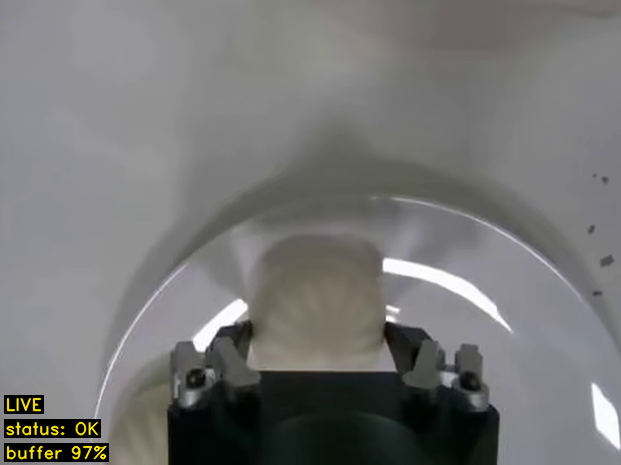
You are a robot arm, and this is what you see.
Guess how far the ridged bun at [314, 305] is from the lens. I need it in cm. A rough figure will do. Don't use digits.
Twenty-three centimetres
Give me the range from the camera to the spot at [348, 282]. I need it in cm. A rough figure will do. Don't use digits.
Twenty-three centimetres
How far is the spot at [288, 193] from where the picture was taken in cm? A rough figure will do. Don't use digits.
Twenty-six centimetres
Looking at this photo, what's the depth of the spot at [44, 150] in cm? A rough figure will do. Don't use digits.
Twenty-five centimetres
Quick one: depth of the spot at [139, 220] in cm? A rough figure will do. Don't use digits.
Twenty-six centimetres
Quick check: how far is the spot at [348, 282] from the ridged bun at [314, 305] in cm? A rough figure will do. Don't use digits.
Two centimetres
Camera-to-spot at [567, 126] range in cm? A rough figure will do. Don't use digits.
Twenty-six centimetres
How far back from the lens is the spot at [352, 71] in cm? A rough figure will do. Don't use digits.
Twenty-five centimetres
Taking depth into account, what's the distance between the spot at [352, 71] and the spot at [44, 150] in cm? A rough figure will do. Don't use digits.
Nineteen centimetres
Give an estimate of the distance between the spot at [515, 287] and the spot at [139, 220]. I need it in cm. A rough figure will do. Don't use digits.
Twenty-three centimetres
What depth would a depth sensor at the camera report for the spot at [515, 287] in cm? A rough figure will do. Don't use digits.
Twenty-five centimetres
